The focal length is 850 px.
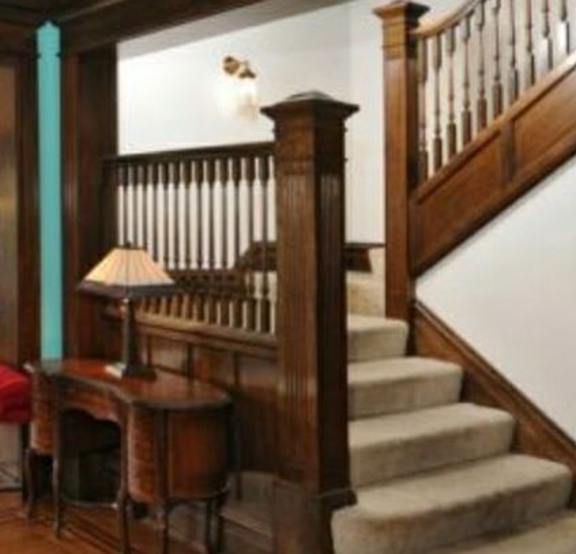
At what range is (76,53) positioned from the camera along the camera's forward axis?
4309 mm

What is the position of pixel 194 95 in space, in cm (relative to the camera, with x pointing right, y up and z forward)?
(-82, 157, 729)

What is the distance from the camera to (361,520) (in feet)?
10.6

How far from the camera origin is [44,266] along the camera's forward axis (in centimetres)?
450

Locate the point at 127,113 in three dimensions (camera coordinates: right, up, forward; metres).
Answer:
(-1.51, 1.54, 7.87)

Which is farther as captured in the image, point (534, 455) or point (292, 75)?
point (292, 75)

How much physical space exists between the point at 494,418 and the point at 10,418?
2.36 metres

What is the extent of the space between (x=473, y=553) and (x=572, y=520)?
0.70m

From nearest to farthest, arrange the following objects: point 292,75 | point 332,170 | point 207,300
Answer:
1. point 332,170
2. point 207,300
3. point 292,75

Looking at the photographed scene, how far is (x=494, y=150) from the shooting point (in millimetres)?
4369

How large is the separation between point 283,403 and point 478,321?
149 cm

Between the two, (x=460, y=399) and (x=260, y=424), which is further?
(x=460, y=399)

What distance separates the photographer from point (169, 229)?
4064 mm

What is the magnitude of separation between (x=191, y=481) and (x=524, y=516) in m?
1.48

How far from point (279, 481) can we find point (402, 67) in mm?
2579

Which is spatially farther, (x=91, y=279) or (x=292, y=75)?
(x=292, y=75)

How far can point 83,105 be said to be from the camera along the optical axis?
4.36 meters

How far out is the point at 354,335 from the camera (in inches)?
173

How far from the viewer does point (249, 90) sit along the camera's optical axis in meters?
6.82

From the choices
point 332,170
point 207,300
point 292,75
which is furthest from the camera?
point 292,75

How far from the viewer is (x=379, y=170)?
6280 millimetres

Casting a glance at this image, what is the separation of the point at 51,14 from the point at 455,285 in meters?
2.56

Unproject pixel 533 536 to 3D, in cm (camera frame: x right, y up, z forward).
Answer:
(100, -106, 366)
